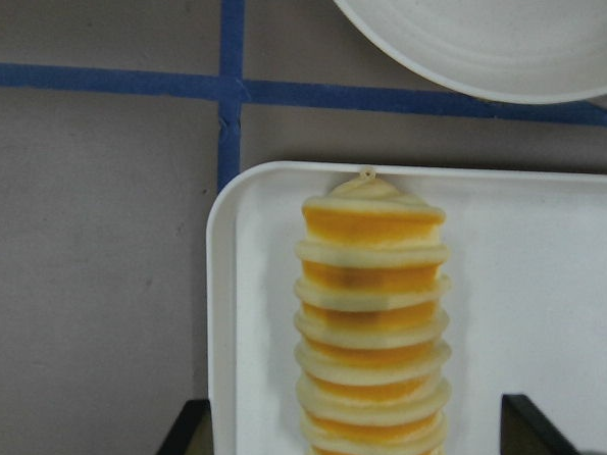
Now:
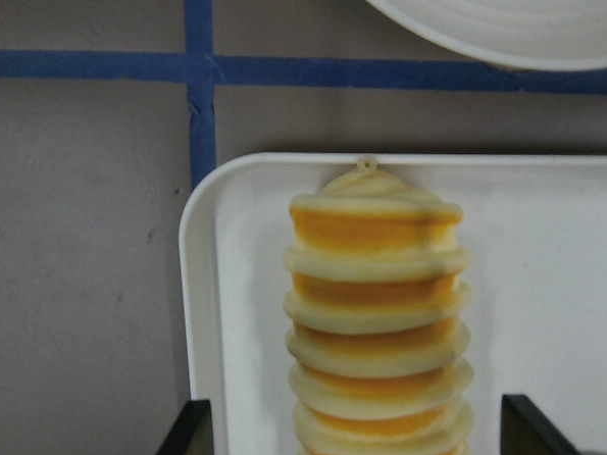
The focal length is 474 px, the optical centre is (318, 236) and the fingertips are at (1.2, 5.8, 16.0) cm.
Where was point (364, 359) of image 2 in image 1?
[361, 333]
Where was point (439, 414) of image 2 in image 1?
[421, 384]
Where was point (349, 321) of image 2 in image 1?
[349, 301]
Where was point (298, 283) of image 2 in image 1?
[307, 269]
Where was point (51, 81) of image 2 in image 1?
[102, 94]
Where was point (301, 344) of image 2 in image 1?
[307, 321]
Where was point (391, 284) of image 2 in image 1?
[386, 270]
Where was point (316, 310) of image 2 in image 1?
[322, 292]
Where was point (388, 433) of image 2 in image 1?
[379, 398]
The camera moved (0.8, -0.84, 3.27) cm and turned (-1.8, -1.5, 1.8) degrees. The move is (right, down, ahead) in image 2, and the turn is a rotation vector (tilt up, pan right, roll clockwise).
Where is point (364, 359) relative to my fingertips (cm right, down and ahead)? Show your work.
Same point in image 1: (361, 333)
Lens distortion: small
Without the rotation = (361, 333) rotated by (1.8, 1.5, -1.8) degrees = (376, 316)
Shift in y = 316 − 359 = -43 px
Pixels from centre = 316 − 236 = 80 px
Depth = (focal length × move down − pixels from centre × move ahead) ÷ shift = (474 × (-0.84) − 80 × 3.27) ÷ (-43) = (-398.16 − 261.6) ÷ (-43) = -659.76 ÷ (-43) = 15.3 cm
Right of the camera = (x − centre x) × depth ÷ focal length = (364 − 318) × 15.3 ÷ 474 = 1.5 cm
Down from the camera = (y − centre y) × depth ÷ focal length = (359 − 236) × 15.3 ÷ 474 = 4.0 cm
From the fingertips = (right, down, depth) − fingertips = (1.5, 4.0, 15.3) − (1.2, 5.8, 16.0) = (0.3, -1.8, -0.7) cm
Is that point where the fingertips would close? no
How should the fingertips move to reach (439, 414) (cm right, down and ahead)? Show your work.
Same point in image 1: (421, 384)
Lens distortion: small
Without the rotation = (421, 384) rotated by (1.8, 1.5, -1.8) degrees = (437, 365)
Shift in y = 365 − 414 = -49 px
Pixels from centre = 365 − 236 = 129 px
Depth = (focal length × move down − pixels from centre × move ahead) ÷ shift = (474 × (-0.84) − 129 × 3.27) ÷ (-49) = (-398.16 − 421.83) ÷ (-49) = -819.99 ÷ (-49) = 16.7 cm
Right of the camera = (x − centre x) × depth ÷ focal length = (439 − 318) × 16.7 ÷ 474 = 4.3 cm
Down from the camera = (y − centre y) × depth ÷ focal length = (414 − 236) × 16.7 ÷ 474 = 6.3 cm
From the fingertips = (right, down, depth) − fingertips = (4.3, 6.3, 16.7) − (1.2, 5.8, 16.0) = (3.1, 0.5, 0.7) cm
Is that point where the fingertips would close? maybe
